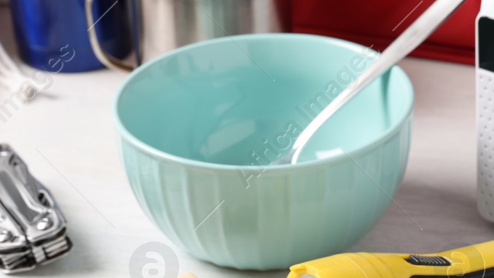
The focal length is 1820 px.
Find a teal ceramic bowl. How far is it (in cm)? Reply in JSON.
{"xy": [245, 129], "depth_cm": 93.4}
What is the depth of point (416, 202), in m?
0.92
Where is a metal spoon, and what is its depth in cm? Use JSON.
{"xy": [390, 57], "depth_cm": 87.7}
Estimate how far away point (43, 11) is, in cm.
106.7
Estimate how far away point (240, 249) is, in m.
0.84
